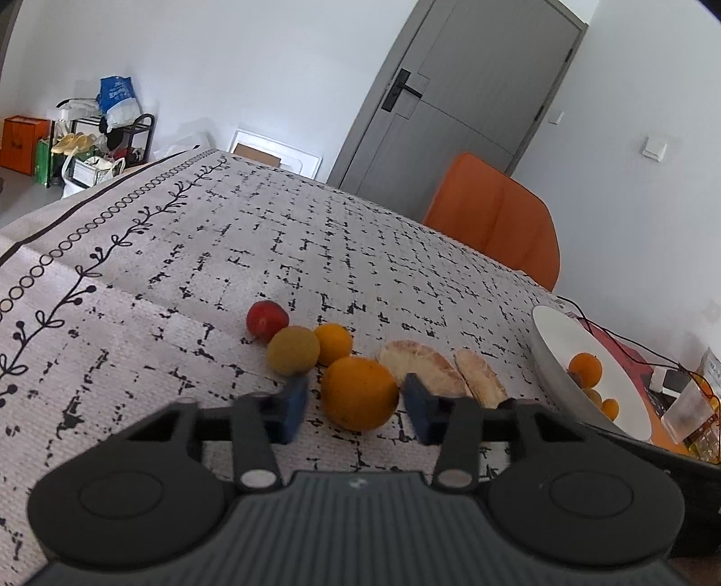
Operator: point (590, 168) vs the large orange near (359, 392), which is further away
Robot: Point (590, 168).
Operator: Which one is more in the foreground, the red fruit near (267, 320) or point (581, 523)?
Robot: Point (581, 523).
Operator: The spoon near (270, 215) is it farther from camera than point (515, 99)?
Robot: No spoon in view.
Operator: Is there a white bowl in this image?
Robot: Yes.
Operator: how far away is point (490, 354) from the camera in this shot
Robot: 28.3cm.
